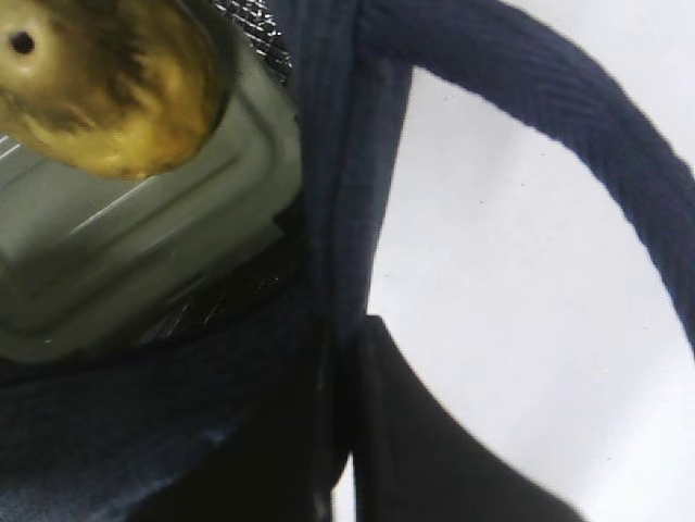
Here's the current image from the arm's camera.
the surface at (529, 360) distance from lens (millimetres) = 305
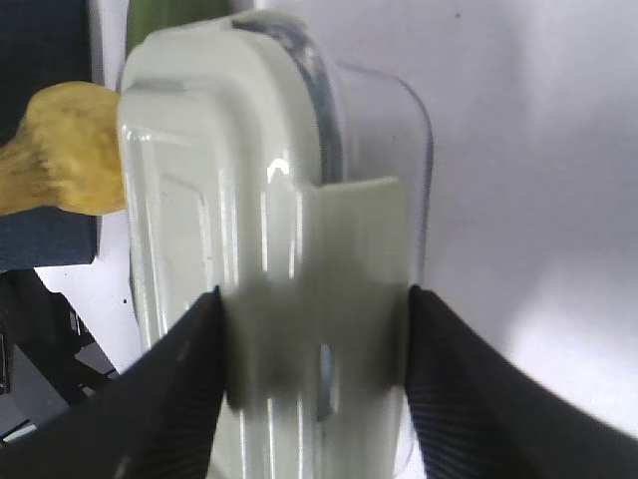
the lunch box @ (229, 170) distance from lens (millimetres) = 108
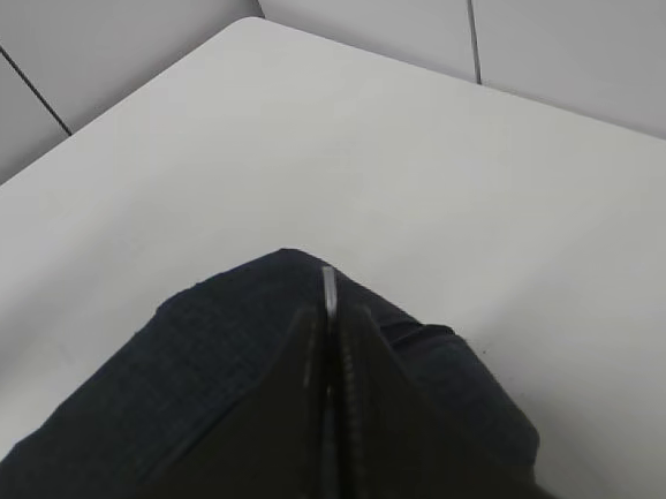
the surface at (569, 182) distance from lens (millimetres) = 407
